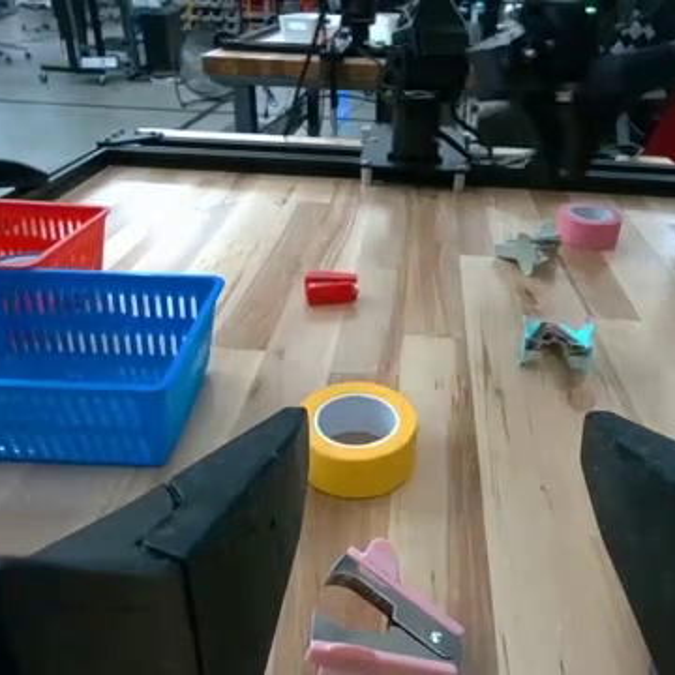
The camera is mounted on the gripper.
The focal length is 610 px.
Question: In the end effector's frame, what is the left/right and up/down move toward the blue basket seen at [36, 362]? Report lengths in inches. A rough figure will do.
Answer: 9 inches to the left; 3 inches down.

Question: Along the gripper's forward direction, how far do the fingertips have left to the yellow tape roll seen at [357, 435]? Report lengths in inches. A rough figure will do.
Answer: About 7 inches.

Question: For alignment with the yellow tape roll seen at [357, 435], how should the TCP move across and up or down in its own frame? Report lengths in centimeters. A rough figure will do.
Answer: 3 centimeters to the left; 10 centimeters down.

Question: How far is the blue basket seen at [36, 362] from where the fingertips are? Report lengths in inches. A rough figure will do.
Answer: About 14 inches.

